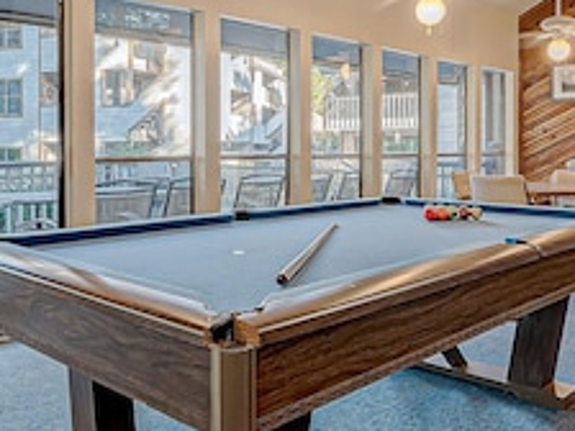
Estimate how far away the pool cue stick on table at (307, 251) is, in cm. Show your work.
Edge pixels: (337, 225), (278, 285)
Physical size ~ 25.8 cm
Size in pixels = sqrt((337 - 278)**2 + (285 - 225)**2) = 84 px
Focal length ~ 670 px
Depth = focal length * physical size / size in pixels = 670 * 25.8 / 84 = 205.8 cm
